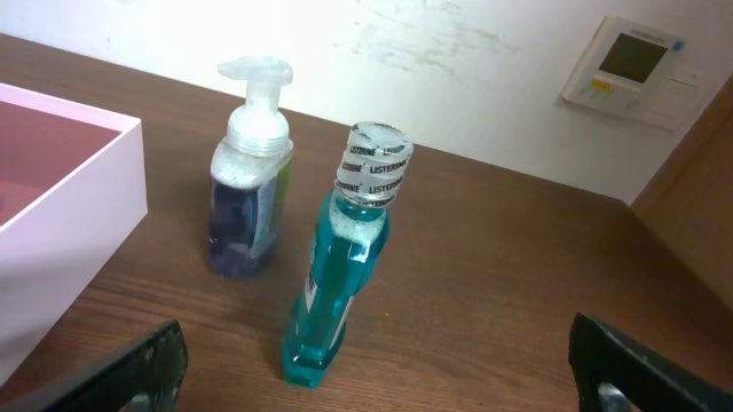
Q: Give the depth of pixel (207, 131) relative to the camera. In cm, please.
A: 48.1
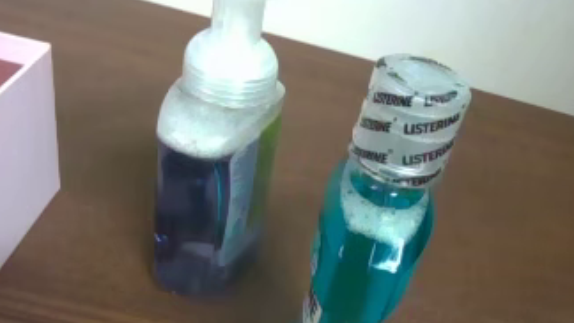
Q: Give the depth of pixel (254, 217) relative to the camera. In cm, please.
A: 31.9
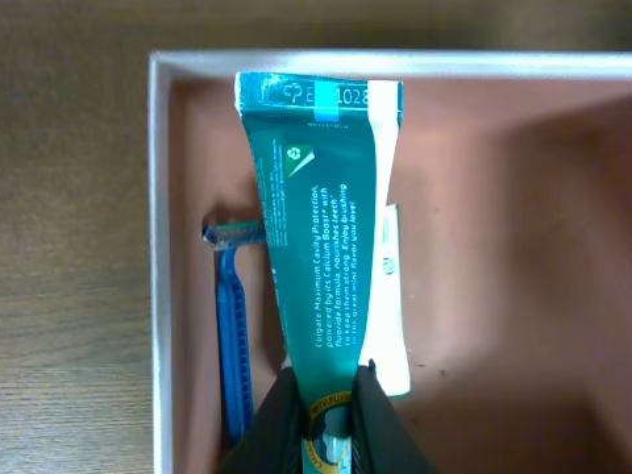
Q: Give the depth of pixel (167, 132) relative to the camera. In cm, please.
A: 13.0
